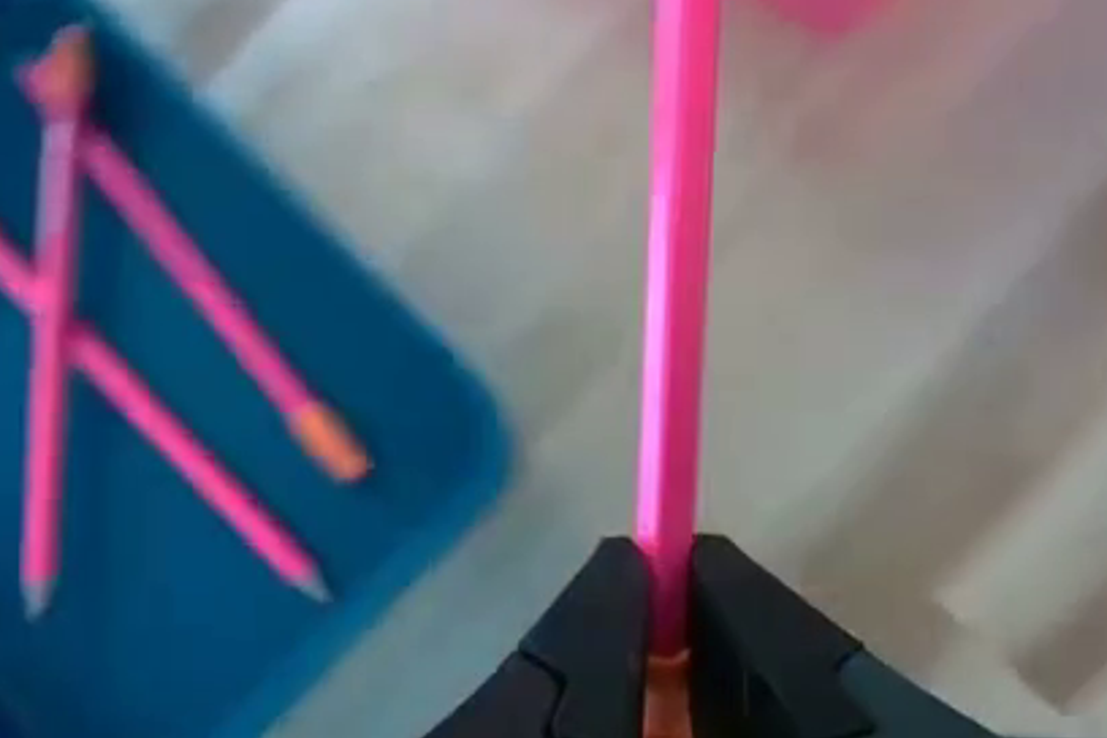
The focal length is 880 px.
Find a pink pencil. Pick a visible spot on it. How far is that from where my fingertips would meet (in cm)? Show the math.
Where the fingertips would meet: at (671, 585), depth ≈ 11.0 cm
Pink pencil: at (61, 71), depth ≈ 27.3 cm
Ahead = object depth − fingertip depth = 27.3 − 11.0 = 16.3 cm
Right of the fingertips ≈ -17.6 cm
Down from the fingertips ≈ -13.2 cm
Total distance = √(ahead² + right² + down²) = √(16.3² + (-17.6)² + (-13.2)²) = 27.4 cm
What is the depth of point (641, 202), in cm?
25.8
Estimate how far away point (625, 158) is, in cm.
26.0
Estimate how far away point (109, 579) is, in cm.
26.4
